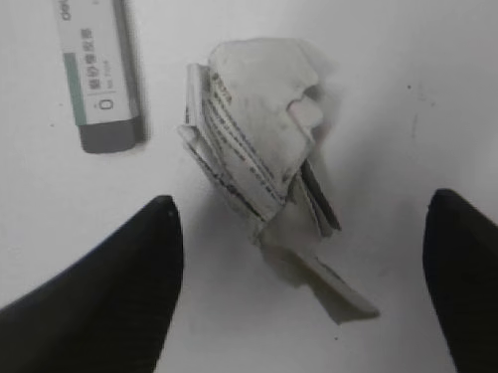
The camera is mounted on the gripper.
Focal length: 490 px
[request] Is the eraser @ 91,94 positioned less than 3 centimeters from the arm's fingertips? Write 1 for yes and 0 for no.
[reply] 0
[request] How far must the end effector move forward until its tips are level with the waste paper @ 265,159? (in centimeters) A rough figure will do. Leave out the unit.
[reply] 3
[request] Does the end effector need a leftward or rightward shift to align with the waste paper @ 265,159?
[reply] left
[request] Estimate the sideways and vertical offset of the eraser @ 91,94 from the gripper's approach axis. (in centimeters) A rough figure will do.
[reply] left by 6 and up by 3
